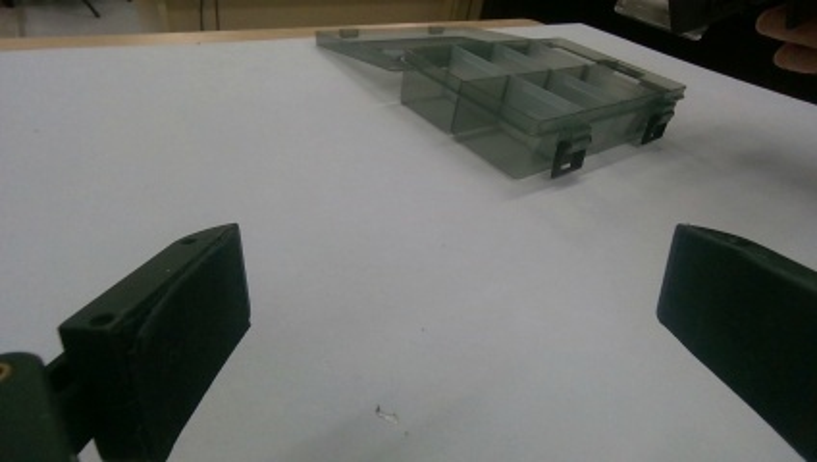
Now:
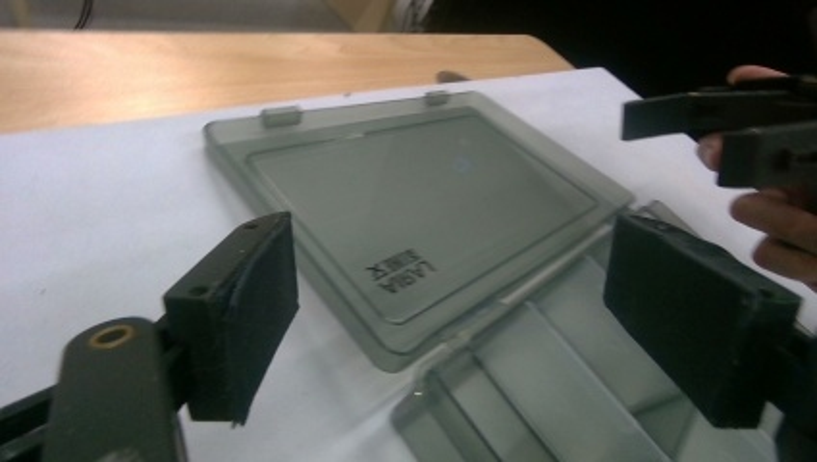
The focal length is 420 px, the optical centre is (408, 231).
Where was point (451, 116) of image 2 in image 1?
[447, 39]
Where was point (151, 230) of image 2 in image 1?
[298, 60]
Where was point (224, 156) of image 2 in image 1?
[324, 44]
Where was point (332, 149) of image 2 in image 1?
[375, 45]
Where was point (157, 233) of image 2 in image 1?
[300, 61]
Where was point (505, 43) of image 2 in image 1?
[502, 21]
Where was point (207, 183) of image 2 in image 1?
[318, 52]
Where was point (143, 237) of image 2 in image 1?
[295, 62]
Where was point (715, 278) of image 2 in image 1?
on the gripper
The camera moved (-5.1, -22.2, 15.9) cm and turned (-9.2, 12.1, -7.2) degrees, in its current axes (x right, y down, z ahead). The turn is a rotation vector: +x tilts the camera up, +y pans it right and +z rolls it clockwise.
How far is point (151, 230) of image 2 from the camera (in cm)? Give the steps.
In image 1: (298, 60)
Lens distortion: small
Without the rotation = (298, 60) rotated by (9.2, -12.1, 7.2) degrees = (213, -65)
Disparity in y = -65 − 230 = -295 px
Pixels from centre = -65 − 231 = -296 px
Depth = (focal length × move down − pixels from centre × move ahead) / disparity = (420 × (-22.2) − (-296) × 15.9) / (-295) = (-9324 − (-4706.4)) / (-295) = -4617.6 / (-295) = 15.7 cm
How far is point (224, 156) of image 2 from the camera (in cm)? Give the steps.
In image 1: (324, 44)
Lens distortion: small
Without the rotation = (324, 44) rotated by (9.2, -12.1, 7.2) degrees = (246, -77)
Disparity in y = -77 − 156 = -233 px
Pixels from centre = -77 − 231 = -308 px
Depth = (focal length × move down − pixels from centre × move ahead) / disparity = (420 × (-22.2) − (-308) × 15.9) / (-233) = (-9324 − (-4897.2)) / (-233) = -4426.8 / (-233) = 19.0 cm
